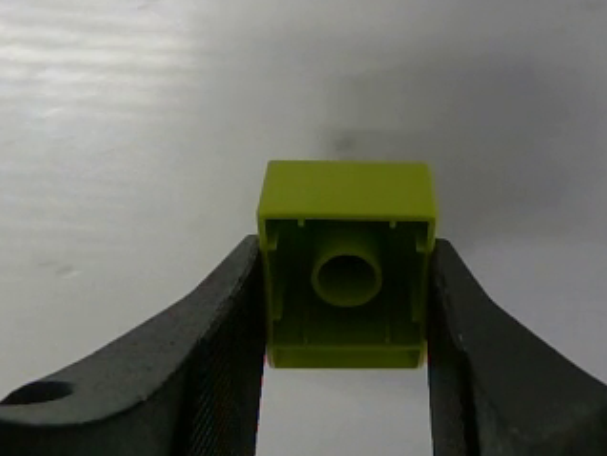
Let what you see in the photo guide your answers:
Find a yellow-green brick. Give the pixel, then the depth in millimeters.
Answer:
(348,210), 129 millimeters

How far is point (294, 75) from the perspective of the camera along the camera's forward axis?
165 mm

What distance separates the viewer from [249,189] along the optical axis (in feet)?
0.59

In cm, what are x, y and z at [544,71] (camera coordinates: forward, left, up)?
(16.4, -5.5, 3.6)

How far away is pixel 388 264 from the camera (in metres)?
0.14

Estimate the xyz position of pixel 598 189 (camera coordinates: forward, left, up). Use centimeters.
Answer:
(17.9, -7.3, 0.9)

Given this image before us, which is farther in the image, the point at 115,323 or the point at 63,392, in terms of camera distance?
the point at 115,323

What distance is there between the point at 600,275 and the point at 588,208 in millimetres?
21

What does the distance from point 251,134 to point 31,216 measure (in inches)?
2.21

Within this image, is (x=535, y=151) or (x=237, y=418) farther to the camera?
(x=535, y=151)

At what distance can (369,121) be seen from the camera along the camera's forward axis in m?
0.17

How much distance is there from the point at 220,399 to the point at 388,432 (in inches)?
5.04

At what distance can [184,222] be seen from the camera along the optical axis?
0.18 meters

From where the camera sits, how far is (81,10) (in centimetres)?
15.8

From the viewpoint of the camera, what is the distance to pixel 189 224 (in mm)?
184

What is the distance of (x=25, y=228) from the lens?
7.26 inches

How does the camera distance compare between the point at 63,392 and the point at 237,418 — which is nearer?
the point at 63,392
